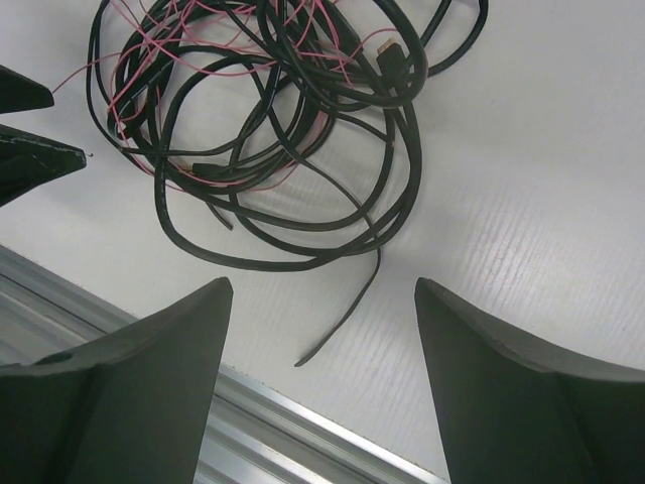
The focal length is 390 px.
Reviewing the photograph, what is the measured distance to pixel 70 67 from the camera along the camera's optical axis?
0.310 m

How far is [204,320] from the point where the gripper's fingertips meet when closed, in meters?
0.048

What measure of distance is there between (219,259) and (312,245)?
69mm

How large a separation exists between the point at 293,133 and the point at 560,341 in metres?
0.214

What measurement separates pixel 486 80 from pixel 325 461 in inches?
10.97

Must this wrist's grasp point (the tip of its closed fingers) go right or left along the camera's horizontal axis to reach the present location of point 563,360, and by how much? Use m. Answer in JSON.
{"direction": "right", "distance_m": 0.047}

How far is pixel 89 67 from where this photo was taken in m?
0.305

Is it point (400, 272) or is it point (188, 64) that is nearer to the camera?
point (400, 272)

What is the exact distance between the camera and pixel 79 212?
31.3 centimetres

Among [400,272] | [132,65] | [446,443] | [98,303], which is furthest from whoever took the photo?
[98,303]

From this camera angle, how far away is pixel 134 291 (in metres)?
0.304

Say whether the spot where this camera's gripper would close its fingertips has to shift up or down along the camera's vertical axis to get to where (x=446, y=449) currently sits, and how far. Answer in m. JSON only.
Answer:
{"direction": "down", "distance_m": 0.044}

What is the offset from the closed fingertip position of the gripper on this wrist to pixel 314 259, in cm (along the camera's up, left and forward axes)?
(0.4, 0.7, 11.7)

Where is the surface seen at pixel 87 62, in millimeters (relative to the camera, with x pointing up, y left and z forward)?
(140, 190, 307)

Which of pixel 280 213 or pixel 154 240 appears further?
pixel 154 240

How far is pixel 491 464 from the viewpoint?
0.274 ft

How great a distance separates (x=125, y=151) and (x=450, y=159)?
0.236m

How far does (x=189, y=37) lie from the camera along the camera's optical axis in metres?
0.285

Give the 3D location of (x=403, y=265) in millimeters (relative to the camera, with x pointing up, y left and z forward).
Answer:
(-17, -50, 257)

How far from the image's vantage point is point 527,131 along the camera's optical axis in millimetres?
239

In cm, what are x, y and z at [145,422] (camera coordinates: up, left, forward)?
(-3.9, 3.8, 8.1)

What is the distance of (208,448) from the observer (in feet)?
0.962

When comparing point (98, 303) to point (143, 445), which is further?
point (98, 303)

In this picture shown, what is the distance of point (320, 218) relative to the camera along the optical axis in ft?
0.880

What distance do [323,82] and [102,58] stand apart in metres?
0.186

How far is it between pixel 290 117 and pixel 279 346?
161 mm

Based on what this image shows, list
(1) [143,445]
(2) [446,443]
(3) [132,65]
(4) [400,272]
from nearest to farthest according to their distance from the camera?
(1) [143,445] → (2) [446,443] → (4) [400,272] → (3) [132,65]
